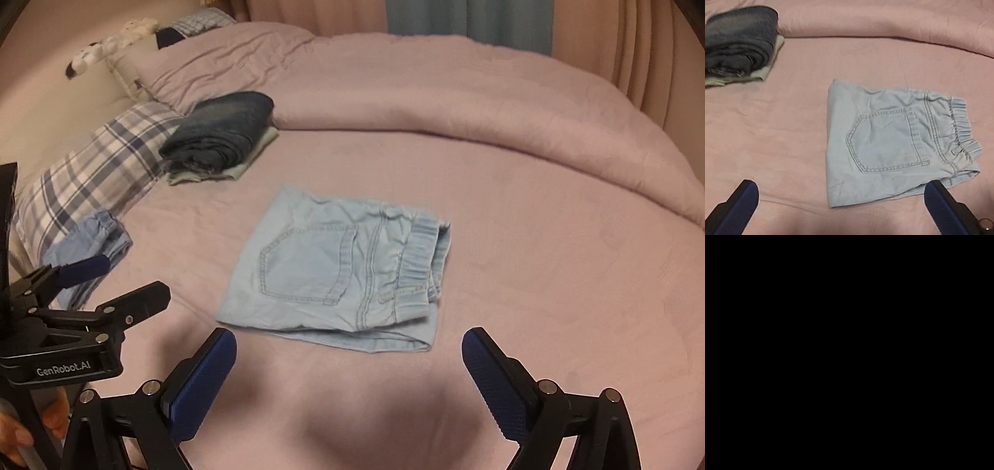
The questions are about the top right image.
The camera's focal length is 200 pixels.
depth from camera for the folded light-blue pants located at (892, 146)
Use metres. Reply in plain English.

It's roughly 0.284 m from the lens.

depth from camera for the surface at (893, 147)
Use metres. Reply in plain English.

It's roughly 0.283 m from the lens.

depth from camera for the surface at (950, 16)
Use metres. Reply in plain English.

It's roughly 0.501 m from the lens.

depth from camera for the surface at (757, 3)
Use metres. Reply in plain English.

It's roughly 0.584 m from the lens.

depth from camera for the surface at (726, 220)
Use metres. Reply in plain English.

It's roughly 0.066 m from the lens.

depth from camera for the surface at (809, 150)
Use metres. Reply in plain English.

It's roughly 0.288 m from the lens.

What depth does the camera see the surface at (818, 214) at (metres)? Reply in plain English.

It's roughly 0.225 m from the lens.

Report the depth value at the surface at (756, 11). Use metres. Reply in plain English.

I'd estimate 0.410 m.

